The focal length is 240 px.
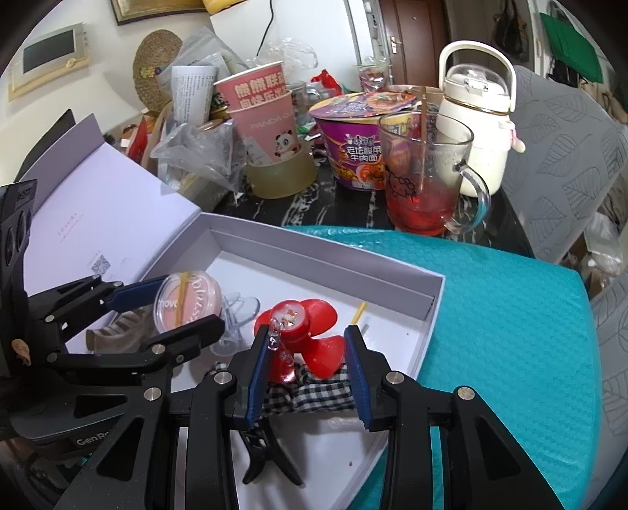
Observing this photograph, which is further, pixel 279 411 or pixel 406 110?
pixel 406 110

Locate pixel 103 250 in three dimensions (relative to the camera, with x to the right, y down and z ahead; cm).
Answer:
(-20.0, -1.6, 17.2)

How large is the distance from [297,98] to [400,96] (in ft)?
0.82

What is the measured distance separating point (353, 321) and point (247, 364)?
10.6 cm

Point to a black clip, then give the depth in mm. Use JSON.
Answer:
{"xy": [266, 451], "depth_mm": 113}

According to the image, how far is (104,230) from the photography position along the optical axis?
178 millimetres

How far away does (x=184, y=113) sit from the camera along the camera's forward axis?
0.31m

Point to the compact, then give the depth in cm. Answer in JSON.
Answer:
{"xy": [188, 303], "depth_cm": 14.1}

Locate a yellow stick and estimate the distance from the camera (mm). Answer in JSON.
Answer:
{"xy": [359, 312], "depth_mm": 175}

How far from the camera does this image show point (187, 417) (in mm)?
61

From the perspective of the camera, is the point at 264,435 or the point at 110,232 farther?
the point at 110,232

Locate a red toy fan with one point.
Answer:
(314,332)

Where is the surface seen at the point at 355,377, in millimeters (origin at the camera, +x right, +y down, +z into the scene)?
(18, 42, 85)

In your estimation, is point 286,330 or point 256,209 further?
point 256,209

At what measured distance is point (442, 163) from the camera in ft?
0.50

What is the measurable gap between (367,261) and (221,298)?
3.76 inches

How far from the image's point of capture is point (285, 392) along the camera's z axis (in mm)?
113

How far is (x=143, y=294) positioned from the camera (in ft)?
0.47

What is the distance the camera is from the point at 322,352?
114 millimetres

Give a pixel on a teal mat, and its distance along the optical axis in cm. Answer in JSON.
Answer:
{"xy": [490, 314], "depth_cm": 14.8}

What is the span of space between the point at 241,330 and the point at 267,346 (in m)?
0.10

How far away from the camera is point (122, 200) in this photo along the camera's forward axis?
0.20 meters

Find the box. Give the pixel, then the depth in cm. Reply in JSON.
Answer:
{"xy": [314, 244], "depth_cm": 16.6}
